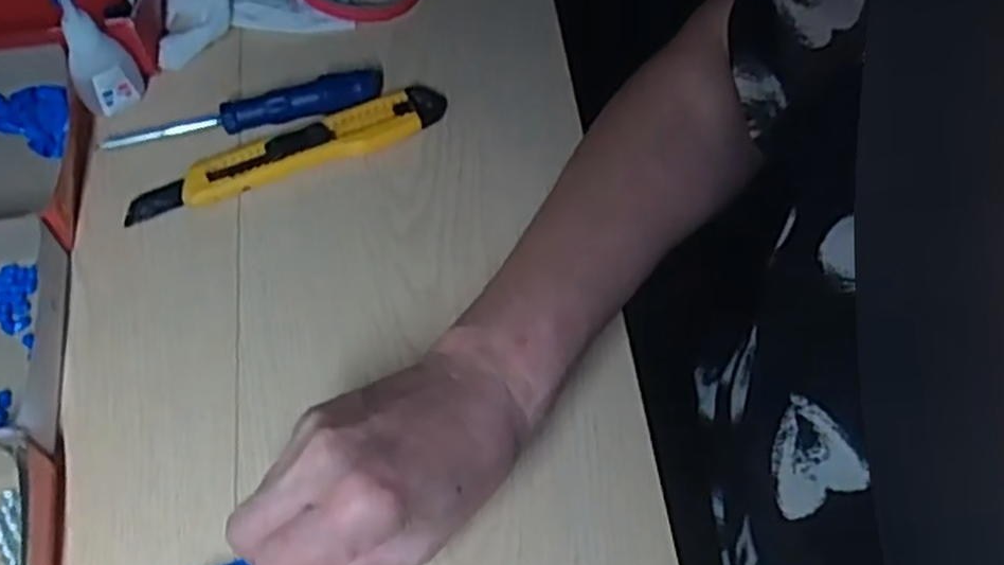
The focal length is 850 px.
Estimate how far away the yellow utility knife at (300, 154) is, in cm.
46.7
